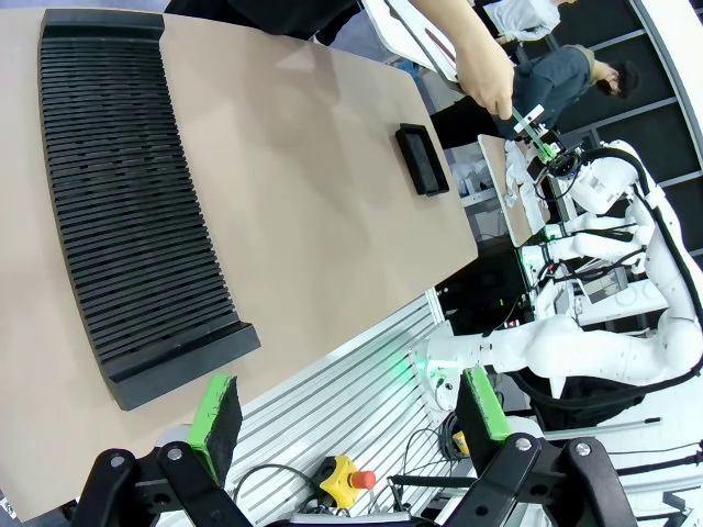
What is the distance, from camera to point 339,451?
0.757 metres

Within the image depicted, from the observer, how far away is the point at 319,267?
63.2 cm

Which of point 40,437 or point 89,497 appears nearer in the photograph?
point 89,497

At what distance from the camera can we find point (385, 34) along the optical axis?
1071mm

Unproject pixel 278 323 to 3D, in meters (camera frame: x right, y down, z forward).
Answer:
(-0.101, 0.075, 0.543)

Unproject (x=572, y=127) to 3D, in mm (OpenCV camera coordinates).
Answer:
(2632, -1681, 4021)

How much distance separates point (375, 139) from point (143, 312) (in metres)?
0.638

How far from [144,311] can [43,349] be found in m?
0.119

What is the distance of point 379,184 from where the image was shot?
0.822m

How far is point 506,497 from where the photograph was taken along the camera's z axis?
0.084 m

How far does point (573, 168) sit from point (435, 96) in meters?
3.251

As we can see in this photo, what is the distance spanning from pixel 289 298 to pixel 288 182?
0.189m

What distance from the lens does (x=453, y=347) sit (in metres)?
1.020

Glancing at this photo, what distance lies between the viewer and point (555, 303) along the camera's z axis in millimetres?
2282

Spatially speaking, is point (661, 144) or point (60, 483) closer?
point (60, 483)

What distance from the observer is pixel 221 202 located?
516mm

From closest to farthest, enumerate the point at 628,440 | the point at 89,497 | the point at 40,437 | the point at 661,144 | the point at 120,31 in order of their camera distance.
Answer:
the point at 89,497 → the point at 40,437 → the point at 120,31 → the point at 628,440 → the point at 661,144

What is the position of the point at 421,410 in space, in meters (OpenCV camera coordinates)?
(0.186, 0.373, 1.002)

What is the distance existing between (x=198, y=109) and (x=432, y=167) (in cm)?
65.8

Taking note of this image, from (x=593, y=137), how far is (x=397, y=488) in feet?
15.017

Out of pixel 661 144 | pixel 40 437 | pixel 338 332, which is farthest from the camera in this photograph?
pixel 661 144

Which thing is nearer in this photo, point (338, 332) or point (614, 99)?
point (338, 332)

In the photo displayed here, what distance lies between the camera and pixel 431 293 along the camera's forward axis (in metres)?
1.159
